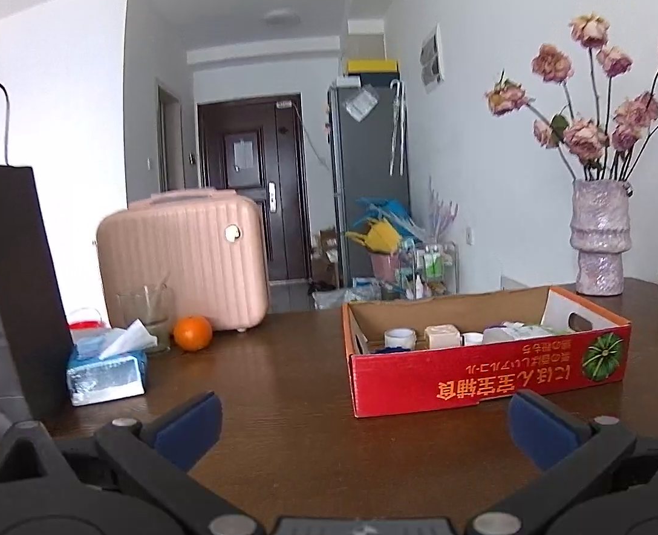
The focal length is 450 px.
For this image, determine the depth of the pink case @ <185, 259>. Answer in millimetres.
approx. 751 millimetres
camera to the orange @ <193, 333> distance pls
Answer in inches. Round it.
approx. 27 inches
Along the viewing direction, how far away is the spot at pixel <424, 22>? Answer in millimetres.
approx. 2501 millimetres
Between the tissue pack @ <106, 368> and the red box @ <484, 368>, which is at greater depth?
the tissue pack
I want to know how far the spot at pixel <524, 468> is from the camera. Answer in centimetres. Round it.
approx. 32 centimetres
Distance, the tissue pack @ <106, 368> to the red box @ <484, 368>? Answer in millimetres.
approx. 453 millimetres
